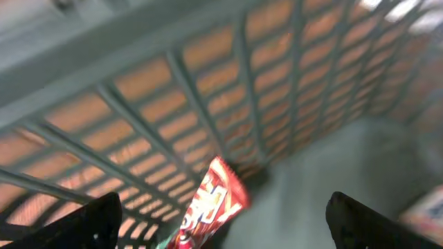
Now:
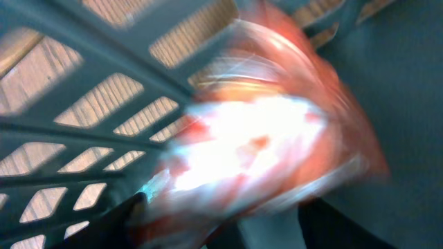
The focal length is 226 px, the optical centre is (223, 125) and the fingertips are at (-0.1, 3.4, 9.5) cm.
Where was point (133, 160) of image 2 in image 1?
[173, 215]
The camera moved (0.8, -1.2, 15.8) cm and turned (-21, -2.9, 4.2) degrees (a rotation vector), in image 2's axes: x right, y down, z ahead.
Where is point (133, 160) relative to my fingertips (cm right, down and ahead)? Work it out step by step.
In image 1: (173, 215)
Lens distortion: small
With the camera's turn undone = (173, 215) rotated by (21, 2.9, -4.2) degrees = (191, 130)
Shift in x = 191 - 133 = 58 px
Pixels from centre = 191 - 223 = -32 px
Depth = (focal length * move right - pixels from centre * move ahead) / shift = (226 * 0.8 - (-32) * 15.8) / 58 = (180.8 - (-505.6)) / 58 = 686.4 / 58 = 11.8 cm
Right of the camera = (x - centre x) * depth / focal length = (133 - 223) * 11.8 / 226 = -4.7 cm
Down from the camera = (y - centre y) * depth / focal length = (160 - 125) * 11.8 / 226 = 1.8 cm
From the fingertips = (right, down, depth) - fingertips = (-4.7, 1.8, 11.8) - (-0.1, 3.4, 9.5) = (-4.6, -1.6, 2.3) cm
Between the fingers? no
